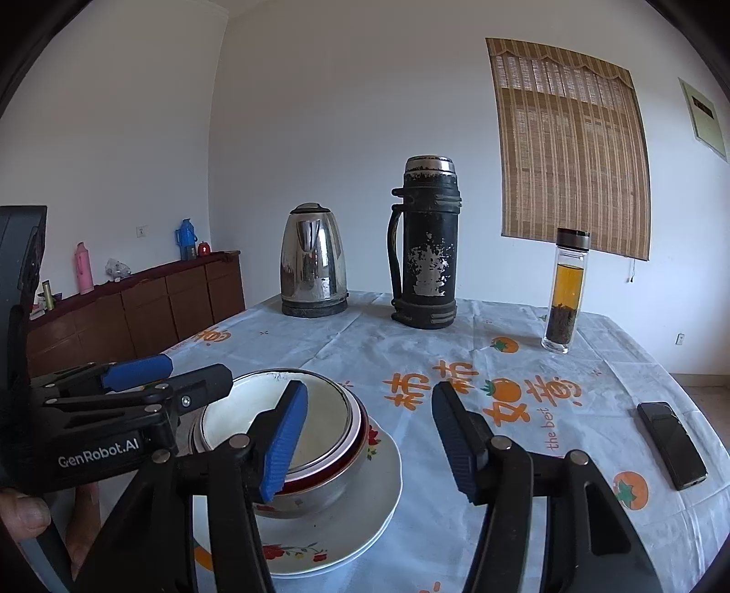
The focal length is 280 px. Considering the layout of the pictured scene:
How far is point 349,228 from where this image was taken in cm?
190.2

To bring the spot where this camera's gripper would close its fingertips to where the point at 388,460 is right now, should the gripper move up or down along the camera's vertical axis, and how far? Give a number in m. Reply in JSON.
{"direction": "down", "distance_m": 0.072}

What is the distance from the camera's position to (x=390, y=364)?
409 millimetres

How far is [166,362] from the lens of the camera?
16.6cm

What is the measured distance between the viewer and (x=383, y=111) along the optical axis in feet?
5.002

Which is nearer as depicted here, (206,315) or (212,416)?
(212,416)

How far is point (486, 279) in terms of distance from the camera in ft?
5.547

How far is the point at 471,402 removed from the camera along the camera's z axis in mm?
313

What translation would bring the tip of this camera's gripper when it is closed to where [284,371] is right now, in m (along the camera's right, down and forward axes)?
(-0.069, 0.011, 0.089)

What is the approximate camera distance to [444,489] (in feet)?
0.655

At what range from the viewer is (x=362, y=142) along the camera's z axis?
1652mm

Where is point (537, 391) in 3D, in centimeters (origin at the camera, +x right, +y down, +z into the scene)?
(23.0, 10.5, 32.0)

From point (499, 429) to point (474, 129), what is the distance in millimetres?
1775

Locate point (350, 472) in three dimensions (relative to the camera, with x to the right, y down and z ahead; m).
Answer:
(-0.010, 0.094, 0.148)

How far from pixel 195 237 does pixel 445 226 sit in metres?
2.453

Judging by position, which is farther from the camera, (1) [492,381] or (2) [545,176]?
(2) [545,176]

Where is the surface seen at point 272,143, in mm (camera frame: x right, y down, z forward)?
(-773, -1388, 1874)

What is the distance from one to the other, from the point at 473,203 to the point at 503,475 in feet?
5.819

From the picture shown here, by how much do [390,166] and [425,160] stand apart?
4.548ft

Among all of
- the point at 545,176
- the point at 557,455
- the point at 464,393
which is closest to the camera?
the point at 557,455

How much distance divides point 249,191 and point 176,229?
78.5cm

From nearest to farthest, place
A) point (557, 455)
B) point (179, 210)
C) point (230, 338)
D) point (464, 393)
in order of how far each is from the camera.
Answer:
point (557, 455) < point (464, 393) < point (230, 338) < point (179, 210)

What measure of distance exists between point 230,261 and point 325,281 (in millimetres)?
2021

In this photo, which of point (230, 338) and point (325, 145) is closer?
point (230, 338)

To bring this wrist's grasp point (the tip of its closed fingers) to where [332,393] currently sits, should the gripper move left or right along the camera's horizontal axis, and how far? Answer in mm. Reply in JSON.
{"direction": "left", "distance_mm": 27}

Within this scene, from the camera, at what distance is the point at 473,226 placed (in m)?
1.611

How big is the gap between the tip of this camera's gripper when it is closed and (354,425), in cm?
5.0
